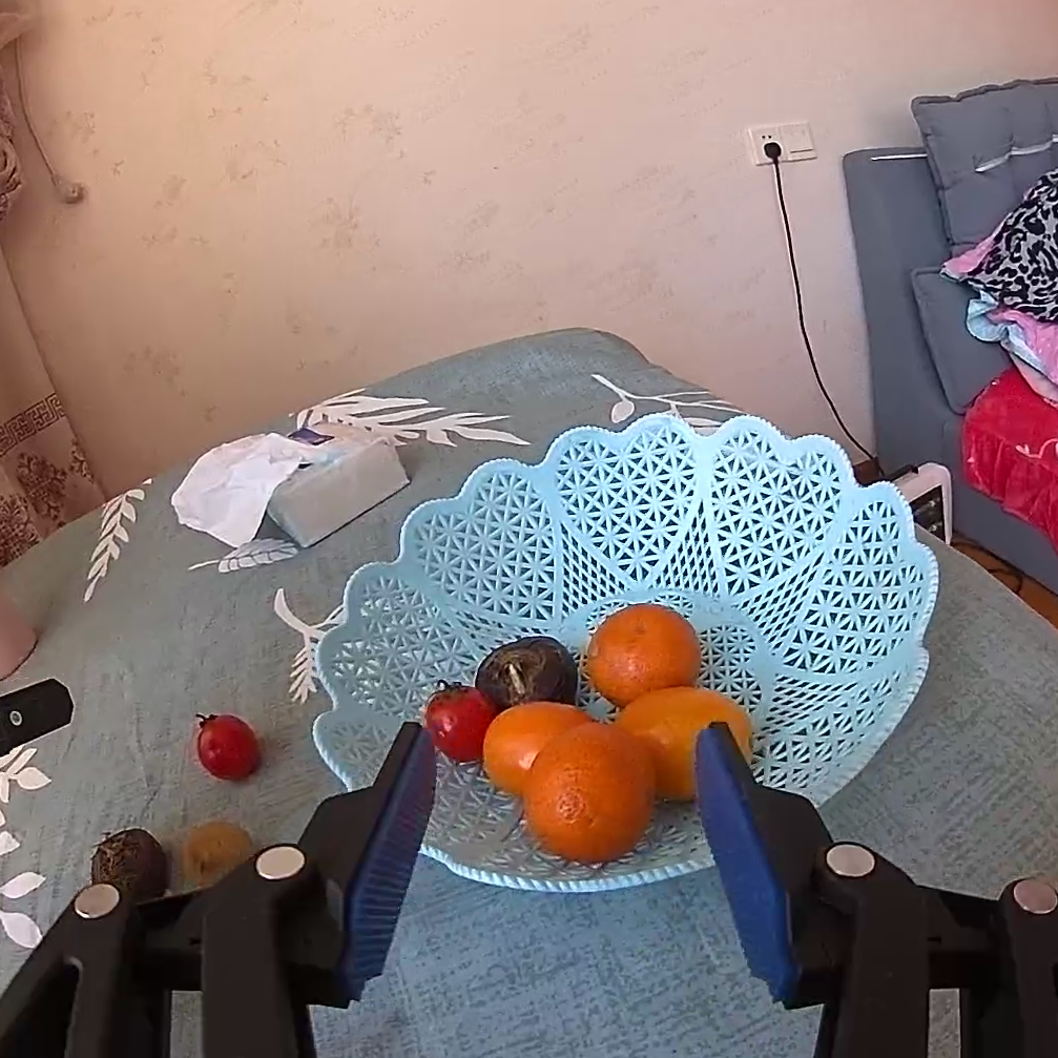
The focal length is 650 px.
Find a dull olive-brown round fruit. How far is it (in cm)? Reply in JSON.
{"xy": [131, 858], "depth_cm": 20.6}
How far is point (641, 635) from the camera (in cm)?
21.8
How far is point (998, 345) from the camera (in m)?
1.070
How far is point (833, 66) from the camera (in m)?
1.036
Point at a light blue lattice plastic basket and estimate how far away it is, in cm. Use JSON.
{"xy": [803, 578], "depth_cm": 24.3}
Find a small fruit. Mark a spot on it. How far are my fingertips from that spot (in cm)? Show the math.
Where the fingertips would meet: pixel (564, 757), depth ≈ 12.9 cm
Small fruit: pixel (645, 649), depth ≈ 21.5 cm
Ahead = object depth - fingertip depth = 21.5 - 12.9 = 8.6 cm
Right of the fingertips ≈ 2.8 cm
Down from the fingertips ≈ -1.3 cm
Distance = sqrt(ahead^2 + right^2 + down^2) = sqrt(8.6^2 + 2.8^2 + (-1.3)^2) = 9.1 cm
